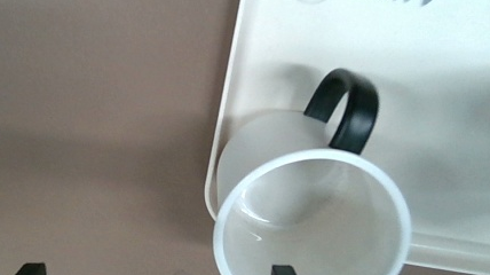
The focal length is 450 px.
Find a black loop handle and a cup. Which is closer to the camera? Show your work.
Black loop handle: pixel (356, 126), depth: about 20.9 cm
Cup: pixel (308, 206), depth: about 29.9 cm
Depths: 20.9 < 29.9
Closer to the camera: black loop handle
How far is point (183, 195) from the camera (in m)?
0.308
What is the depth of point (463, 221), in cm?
30.4
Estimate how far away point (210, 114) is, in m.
0.290
